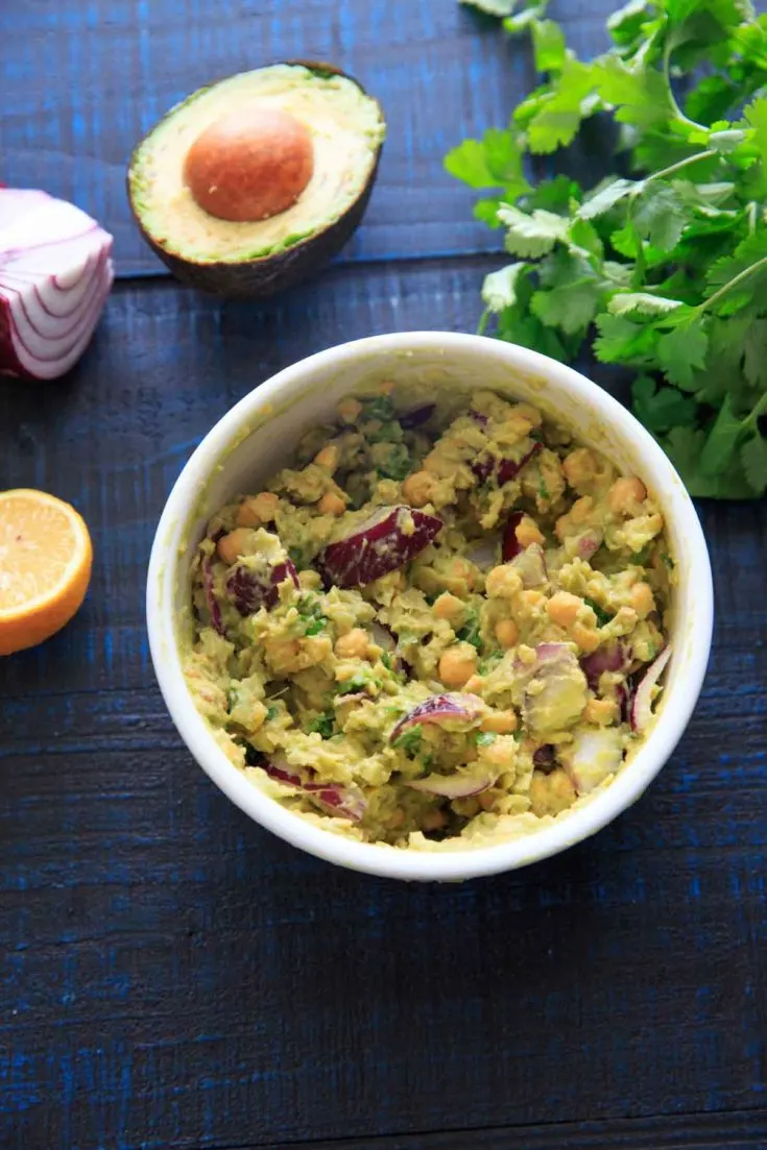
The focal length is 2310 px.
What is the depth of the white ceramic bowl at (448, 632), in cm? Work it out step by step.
Edge pixels: (146, 604), (712, 604)
True size: about 16.2 cm
Size in the image = 712 - 146 = 566 px
Depth = focal length * true size / size in the image = 2310 * 16.2 / 566 = 66.1 cm
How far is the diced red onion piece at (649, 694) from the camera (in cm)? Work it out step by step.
Edge pixels: (666, 646), (640, 733)
True size: about 2.6 cm
Size in the image = sqrt((666 - 640)^2 + (733 - 646)^2) = 91 px
Depth = focal length * true size / size in the image = 2310 * 2.6 / 91 = 66.0 cm
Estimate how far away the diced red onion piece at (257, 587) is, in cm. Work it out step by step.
Edge pixels: (226, 586), (298, 586)
True size: about 2.1 cm
Size in the image = 298 - 226 = 72 px
Depth = focal length * true size / size in the image = 2310 * 2.1 / 72 = 67.4 cm
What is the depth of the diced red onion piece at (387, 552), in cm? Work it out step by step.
Edge pixels: (322, 579), (436, 516)
True size: about 3.8 cm
Size in the image = sqrt((436 - 322)^2 + (579 - 516)^2) = 130 px
Depth = focal length * true size / size in the image = 2310 * 3.8 / 130 = 67.5 cm
